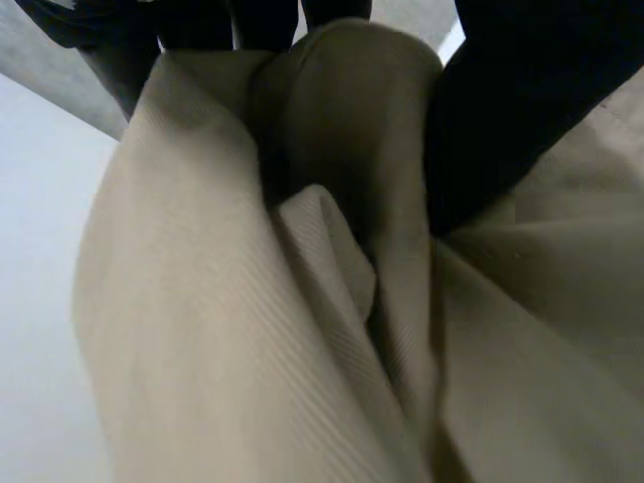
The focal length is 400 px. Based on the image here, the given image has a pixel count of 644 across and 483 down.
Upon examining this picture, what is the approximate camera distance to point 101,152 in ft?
1.492

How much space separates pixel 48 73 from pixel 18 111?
0.057 m

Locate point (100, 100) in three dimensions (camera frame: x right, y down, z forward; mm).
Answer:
(-268, -174, 470)

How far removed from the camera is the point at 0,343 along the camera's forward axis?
1.132 feet

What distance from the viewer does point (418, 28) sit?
49.2 cm

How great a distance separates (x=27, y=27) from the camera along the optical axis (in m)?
0.440

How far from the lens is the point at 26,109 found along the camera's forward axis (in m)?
0.442

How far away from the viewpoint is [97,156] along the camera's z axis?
0.454 meters

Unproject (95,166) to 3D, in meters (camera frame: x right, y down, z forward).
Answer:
(-0.260, -0.090, 0.448)

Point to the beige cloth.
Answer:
[253, 333]

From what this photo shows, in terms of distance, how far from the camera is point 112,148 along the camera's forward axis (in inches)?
18.36

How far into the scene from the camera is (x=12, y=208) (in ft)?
1.275
